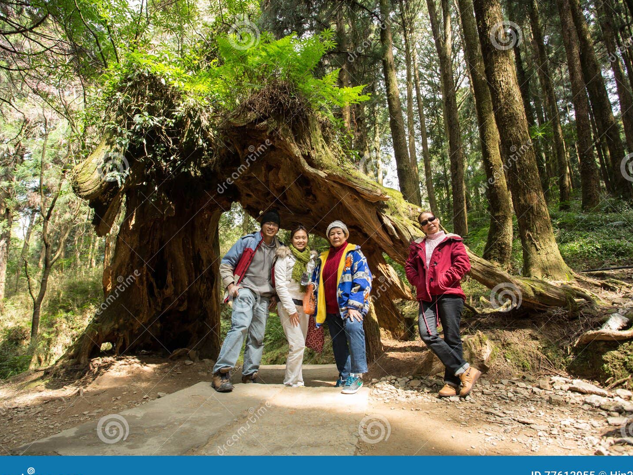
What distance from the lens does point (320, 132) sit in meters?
5.54

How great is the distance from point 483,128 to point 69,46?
316 inches

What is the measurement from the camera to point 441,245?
4.09m

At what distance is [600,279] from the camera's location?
18.8 feet

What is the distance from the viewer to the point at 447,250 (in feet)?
13.2

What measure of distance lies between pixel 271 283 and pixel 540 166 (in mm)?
17711

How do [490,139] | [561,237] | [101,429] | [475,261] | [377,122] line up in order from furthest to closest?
[377,122], [561,237], [490,139], [475,261], [101,429]

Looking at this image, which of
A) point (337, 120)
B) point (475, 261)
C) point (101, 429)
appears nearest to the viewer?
point (101, 429)

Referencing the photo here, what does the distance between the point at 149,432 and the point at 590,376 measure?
4126mm

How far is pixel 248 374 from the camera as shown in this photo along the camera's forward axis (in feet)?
14.9

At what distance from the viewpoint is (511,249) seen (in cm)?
678

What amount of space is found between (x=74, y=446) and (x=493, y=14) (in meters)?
7.66

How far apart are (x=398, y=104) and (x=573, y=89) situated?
6345 millimetres

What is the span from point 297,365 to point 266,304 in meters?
0.86

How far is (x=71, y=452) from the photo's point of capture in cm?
253

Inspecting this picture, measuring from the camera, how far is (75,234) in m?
18.5

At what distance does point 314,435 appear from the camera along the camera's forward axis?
9.33 ft

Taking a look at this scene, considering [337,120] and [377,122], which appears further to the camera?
[377,122]

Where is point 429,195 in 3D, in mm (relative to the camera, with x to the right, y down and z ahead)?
(4820, -1767, 15622)

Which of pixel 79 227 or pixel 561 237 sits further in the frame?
pixel 79 227

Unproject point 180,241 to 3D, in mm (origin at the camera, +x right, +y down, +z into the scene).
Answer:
(-2565, 73, 6819)

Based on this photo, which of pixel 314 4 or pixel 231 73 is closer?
pixel 231 73

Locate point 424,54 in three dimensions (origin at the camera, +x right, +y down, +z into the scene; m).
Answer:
(6.60, -11.16, 22.56)
